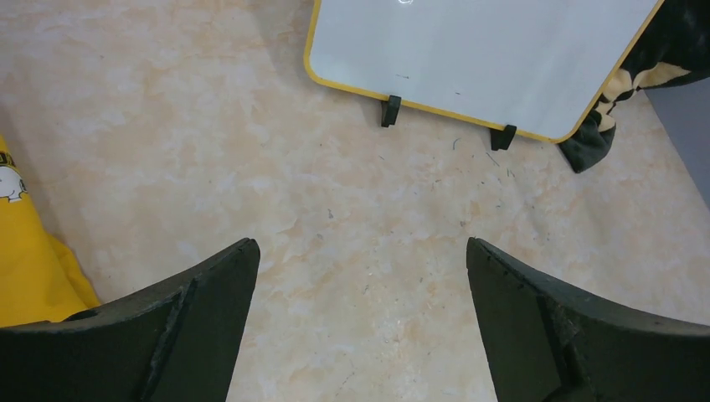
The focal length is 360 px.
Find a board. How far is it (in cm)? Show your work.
Position in the image: (496, 63)
Opposite edges: (306, 71), (614, 71)
Size in pixels = 614 - 306 = 308 px
Real size: about 35.2 cm
Distance from the camera = focal length * real size / size in pixels = 360 * 35.2 / 308 = 41.1 cm
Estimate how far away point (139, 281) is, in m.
0.299
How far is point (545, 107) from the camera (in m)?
0.431
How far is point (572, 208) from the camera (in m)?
0.475
